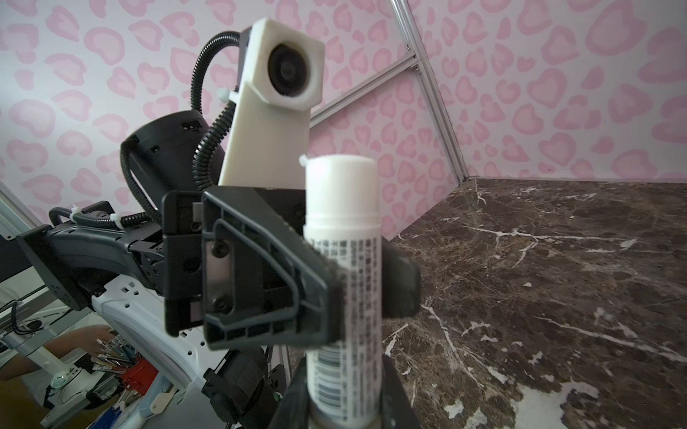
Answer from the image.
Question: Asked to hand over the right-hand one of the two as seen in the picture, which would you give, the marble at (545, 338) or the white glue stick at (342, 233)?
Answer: the marble

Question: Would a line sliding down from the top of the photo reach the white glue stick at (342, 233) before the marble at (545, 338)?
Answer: yes

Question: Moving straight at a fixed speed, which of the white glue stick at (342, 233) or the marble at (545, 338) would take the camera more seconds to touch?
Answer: the marble

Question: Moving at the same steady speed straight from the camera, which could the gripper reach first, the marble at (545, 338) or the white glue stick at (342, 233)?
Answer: the white glue stick

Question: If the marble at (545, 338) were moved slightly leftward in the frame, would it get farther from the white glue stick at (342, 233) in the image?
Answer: no

